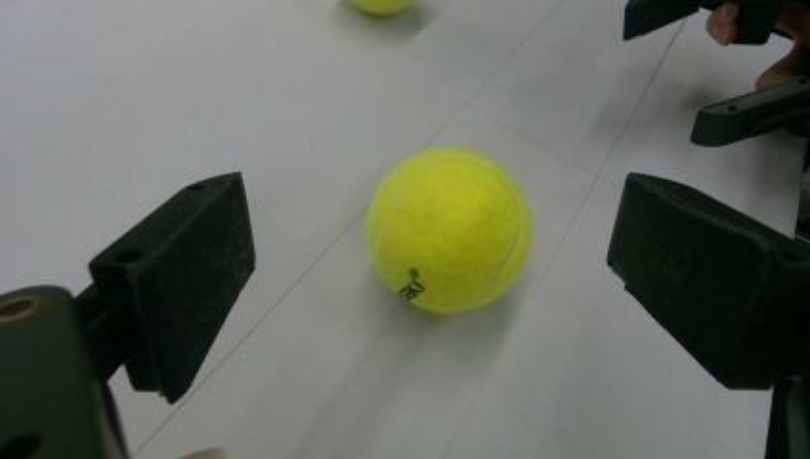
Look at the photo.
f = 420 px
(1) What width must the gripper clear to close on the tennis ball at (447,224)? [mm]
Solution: 61 millimeters
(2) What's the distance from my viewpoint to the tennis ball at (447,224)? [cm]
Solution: 14.0 centimeters
